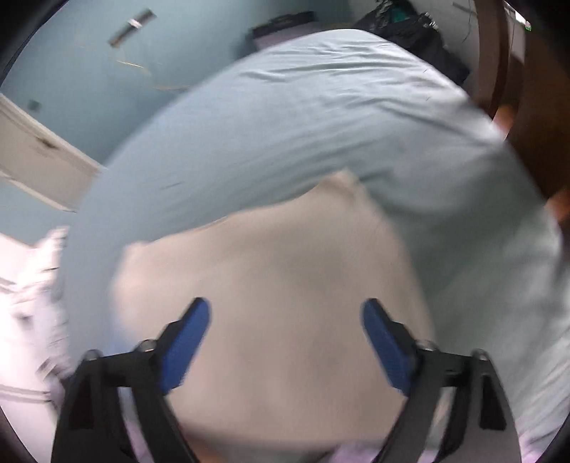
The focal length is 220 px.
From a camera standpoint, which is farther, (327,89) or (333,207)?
(327,89)

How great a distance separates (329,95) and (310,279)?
327 millimetres

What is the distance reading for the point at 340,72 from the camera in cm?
34.1

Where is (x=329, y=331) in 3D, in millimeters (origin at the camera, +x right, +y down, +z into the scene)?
(49, 93, 218)

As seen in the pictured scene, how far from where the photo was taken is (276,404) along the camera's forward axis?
20.8 cm

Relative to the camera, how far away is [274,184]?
29.7 cm

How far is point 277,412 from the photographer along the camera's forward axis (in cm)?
20.4

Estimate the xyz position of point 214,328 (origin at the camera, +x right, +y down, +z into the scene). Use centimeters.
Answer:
(-9.1, 11.2, 26.4)

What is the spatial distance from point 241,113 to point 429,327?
0.485m

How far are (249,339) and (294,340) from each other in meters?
0.056

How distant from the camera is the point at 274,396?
21.3 cm

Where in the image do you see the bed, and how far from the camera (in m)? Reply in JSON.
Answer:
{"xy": [320, 118], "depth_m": 0.302}

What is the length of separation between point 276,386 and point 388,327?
190mm

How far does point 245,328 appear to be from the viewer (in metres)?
0.251

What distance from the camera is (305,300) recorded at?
238 mm

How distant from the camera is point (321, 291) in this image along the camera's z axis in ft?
0.768

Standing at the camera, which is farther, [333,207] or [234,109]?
[234,109]

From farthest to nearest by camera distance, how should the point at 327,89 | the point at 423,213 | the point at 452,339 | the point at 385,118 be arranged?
the point at 327,89, the point at 385,118, the point at 423,213, the point at 452,339

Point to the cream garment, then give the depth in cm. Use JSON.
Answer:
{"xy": [271, 285], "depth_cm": 25.7}
